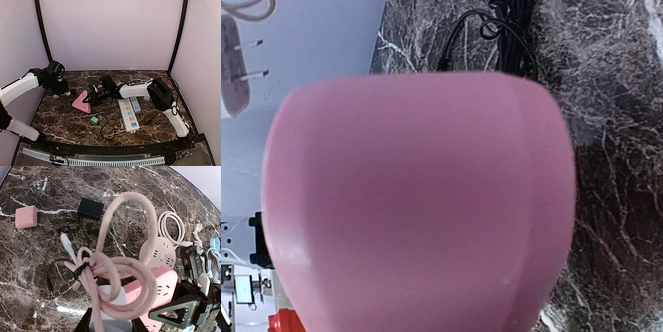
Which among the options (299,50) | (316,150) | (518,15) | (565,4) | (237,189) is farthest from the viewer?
(237,189)

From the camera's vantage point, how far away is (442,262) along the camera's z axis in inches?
1.32

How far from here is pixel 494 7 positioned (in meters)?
0.164

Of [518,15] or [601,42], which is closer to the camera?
[601,42]

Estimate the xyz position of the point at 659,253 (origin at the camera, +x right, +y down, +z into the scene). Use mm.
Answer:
(82, 34, 105)

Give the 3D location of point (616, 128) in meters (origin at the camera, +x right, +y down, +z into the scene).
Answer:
(0.072, -0.014, 0.124)

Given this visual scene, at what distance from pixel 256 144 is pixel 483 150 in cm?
57.7

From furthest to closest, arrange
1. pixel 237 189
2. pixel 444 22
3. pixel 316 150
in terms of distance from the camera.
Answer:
pixel 237 189
pixel 444 22
pixel 316 150

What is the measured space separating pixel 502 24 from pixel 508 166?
5.98 inches

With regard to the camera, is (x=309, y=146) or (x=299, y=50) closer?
(x=309, y=146)

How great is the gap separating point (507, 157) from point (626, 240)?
4.50 inches

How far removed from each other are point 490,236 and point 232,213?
718 millimetres

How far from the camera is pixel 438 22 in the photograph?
10.25 inches

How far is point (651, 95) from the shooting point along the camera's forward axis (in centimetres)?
10.7

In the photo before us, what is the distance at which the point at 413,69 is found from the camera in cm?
30.7

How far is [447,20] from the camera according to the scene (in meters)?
0.246

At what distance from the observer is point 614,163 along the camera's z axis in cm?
12.5

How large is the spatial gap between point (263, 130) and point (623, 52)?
1.746 feet

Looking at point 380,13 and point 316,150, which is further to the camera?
point 380,13

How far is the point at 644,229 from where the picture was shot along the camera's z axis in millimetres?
111

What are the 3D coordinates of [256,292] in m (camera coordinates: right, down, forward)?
(-1.861, 1.330, 2.862)

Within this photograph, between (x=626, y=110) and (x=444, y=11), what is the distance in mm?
182

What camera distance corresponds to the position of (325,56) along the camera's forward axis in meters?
0.453
